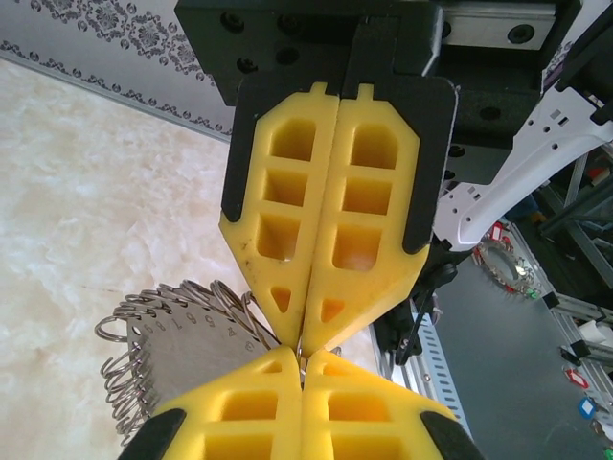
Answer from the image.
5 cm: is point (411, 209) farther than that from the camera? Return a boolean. true
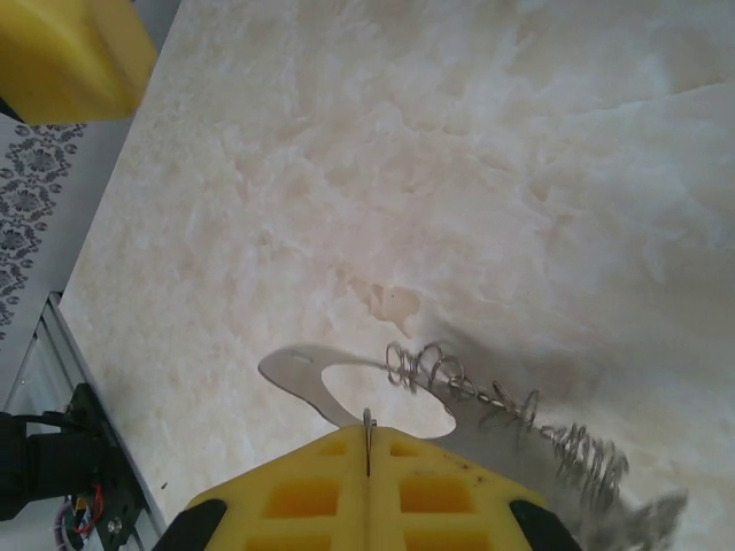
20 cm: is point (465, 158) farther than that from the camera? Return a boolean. true
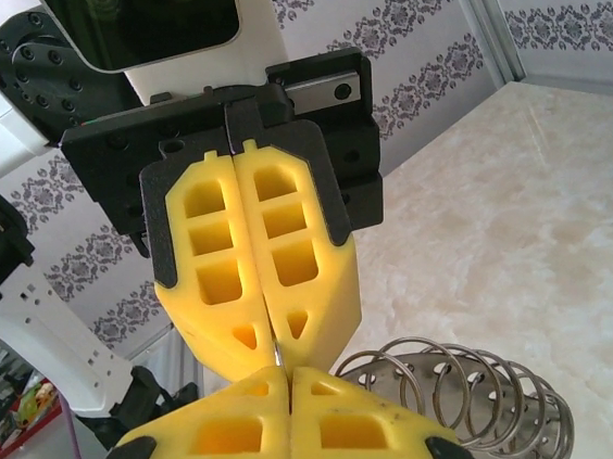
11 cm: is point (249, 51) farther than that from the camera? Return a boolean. true
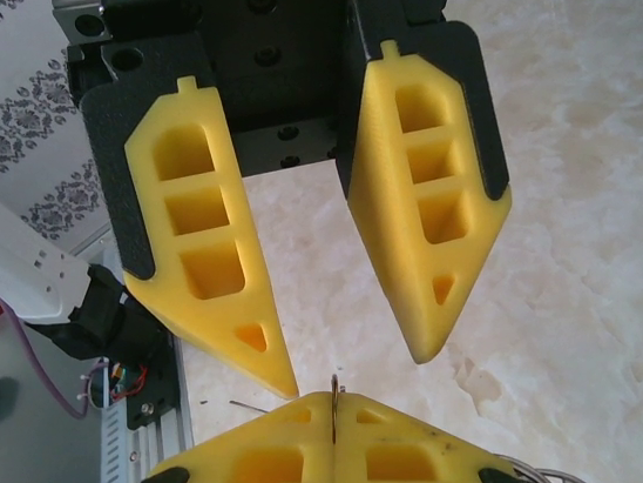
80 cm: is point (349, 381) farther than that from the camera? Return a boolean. false
